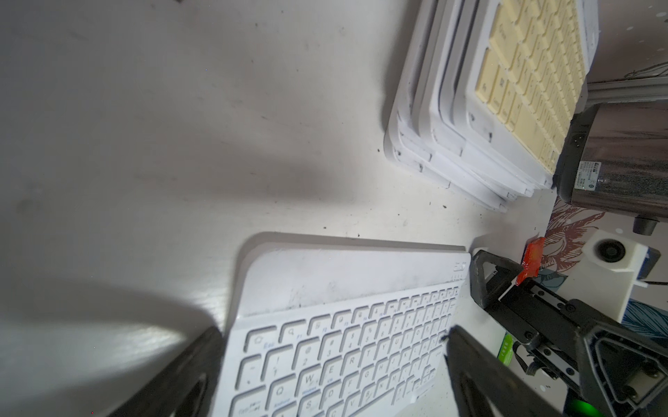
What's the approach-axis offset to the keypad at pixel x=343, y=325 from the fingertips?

2.9 centimetres

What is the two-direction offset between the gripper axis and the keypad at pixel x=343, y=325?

right 0.6 centimetres; down 3.3 centimetres

